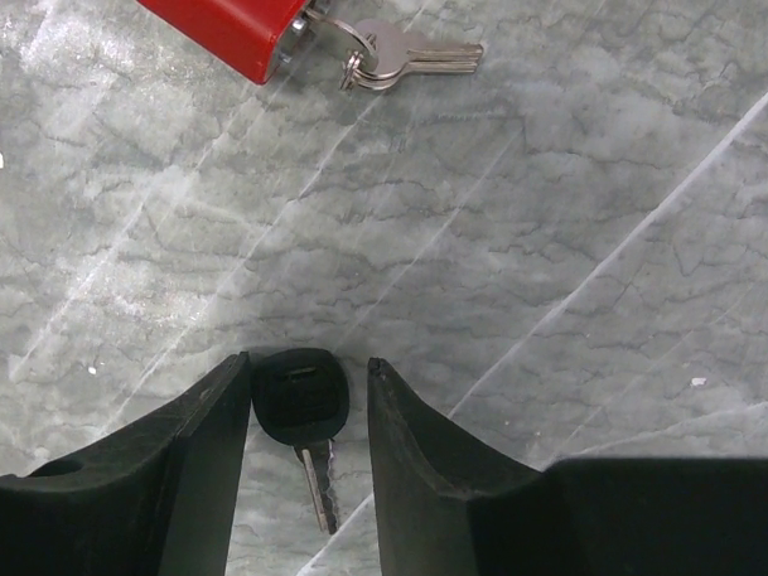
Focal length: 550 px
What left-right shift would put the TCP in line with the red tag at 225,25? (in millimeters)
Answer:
Looks like 14 mm to the left.
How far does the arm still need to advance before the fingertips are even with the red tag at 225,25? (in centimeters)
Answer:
2.4 cm or so.
